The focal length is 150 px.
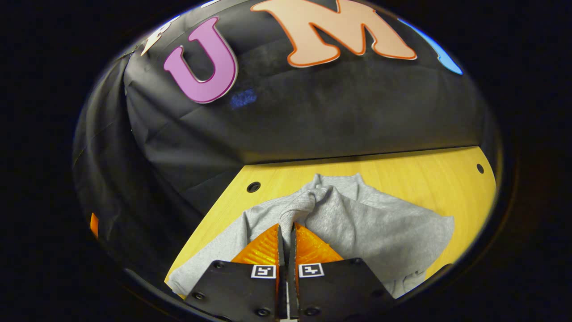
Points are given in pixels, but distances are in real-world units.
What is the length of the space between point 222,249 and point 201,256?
0.247ft

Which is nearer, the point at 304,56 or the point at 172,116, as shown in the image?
the point at 304,56

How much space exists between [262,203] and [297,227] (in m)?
0.286

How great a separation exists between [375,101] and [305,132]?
22.4 cm

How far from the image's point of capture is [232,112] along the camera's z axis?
385mm

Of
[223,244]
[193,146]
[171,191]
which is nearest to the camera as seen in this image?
[223,244]

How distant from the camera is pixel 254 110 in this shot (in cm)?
37.5

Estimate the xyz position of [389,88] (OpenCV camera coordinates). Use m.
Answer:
(0.260, -0.216, 0.241)

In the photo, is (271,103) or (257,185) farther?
(257,185)

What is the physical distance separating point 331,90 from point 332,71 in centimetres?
5.5

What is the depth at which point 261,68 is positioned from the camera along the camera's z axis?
0.914 feet

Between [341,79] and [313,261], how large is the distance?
1.245 ft

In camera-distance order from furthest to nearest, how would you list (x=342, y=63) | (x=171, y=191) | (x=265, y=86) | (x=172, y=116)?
(x=171, y=191)
(x=172, y=116)
(x=265, y=86)
(x=342, y=63)

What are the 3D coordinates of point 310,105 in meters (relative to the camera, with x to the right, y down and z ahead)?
(0.064, -0.174, 0.342)

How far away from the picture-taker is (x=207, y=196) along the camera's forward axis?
0.662 m

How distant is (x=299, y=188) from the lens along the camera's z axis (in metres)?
0.415

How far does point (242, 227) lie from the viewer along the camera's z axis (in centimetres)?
31.0

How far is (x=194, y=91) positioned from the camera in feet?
1.059

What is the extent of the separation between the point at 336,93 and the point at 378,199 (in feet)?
0.984

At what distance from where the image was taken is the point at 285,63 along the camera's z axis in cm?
26.4

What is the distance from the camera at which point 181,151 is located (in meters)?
0.472

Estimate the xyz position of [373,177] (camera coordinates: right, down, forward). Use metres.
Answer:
(0.243, 0.040, 0.345)

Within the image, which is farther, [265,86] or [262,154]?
[262,154]
